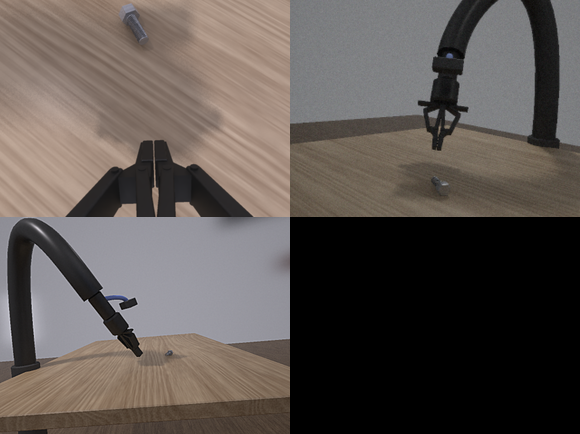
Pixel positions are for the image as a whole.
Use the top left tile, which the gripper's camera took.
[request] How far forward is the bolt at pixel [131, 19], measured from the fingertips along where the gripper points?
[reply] 0.094 m
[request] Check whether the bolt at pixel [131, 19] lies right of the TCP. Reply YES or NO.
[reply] NO
